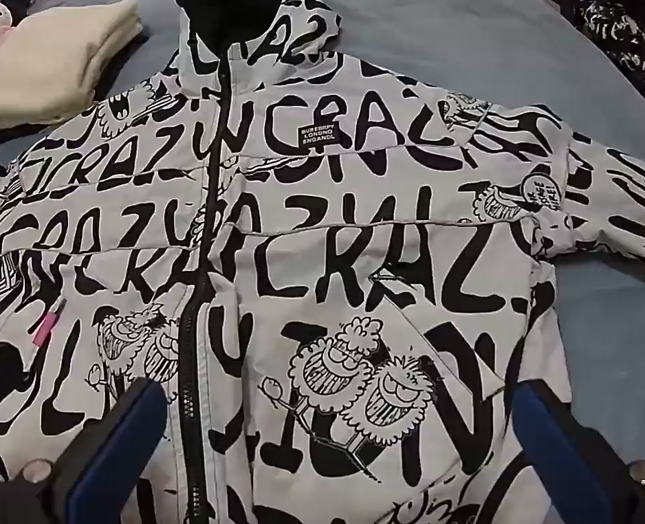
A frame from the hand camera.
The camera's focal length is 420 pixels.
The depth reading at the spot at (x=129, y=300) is 329 millimetres.
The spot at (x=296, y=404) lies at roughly 276 millimetres from the camera.
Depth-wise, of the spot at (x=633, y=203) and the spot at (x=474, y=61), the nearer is the spot at (x=633, y=203).
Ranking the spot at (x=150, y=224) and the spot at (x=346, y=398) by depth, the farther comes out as the spot at (x=150, y=224).
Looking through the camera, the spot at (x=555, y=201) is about 355 millimetres away.
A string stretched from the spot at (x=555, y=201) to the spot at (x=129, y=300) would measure 388 millimetres.
